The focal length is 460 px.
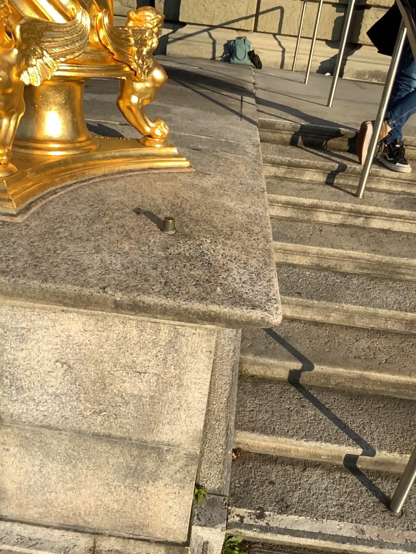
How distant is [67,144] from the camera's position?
4.65 feet

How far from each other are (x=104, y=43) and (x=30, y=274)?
0.72 metres

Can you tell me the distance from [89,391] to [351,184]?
2177 mm

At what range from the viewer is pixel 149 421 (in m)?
1.22

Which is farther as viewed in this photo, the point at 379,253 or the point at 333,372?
the point at 379,253

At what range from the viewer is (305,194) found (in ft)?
8.89

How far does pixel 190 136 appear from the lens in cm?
211

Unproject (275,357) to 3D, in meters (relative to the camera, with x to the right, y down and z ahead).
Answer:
(0.30, 0.38, 2.05)

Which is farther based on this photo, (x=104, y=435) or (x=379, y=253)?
(x=379, y=253)

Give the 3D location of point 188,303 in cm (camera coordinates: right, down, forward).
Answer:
(-4, 6, 91)

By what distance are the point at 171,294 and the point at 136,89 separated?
827 mm

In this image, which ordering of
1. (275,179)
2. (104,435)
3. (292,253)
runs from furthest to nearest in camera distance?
(275,179), (292,253), (104,435)

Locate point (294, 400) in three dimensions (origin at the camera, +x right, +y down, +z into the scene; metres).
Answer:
(0.37, 0.55, 1.95)

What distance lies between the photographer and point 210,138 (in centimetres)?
213

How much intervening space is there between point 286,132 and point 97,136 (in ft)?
5.66

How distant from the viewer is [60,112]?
138 cm

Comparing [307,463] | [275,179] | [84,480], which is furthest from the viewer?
[275,179]

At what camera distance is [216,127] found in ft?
7.75

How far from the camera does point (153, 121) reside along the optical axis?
1.72m

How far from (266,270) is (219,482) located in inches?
38.0

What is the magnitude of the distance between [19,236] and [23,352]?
299 mm

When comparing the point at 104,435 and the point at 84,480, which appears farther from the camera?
the point at 84,480

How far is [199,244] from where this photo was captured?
1.12m
